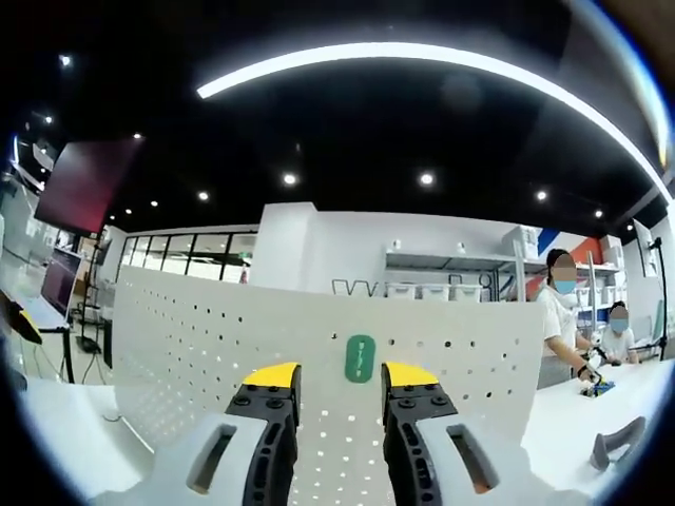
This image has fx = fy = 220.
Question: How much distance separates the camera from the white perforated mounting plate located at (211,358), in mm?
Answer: Roughly 210 millimetres from the viewpoint.

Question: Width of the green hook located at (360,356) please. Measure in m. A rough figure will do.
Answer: It's about 0.03 metres across.

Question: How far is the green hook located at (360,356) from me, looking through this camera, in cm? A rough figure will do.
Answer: Roughly 18 centimetres.

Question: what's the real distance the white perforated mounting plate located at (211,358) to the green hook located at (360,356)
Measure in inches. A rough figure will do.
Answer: Approximately 7 inches.

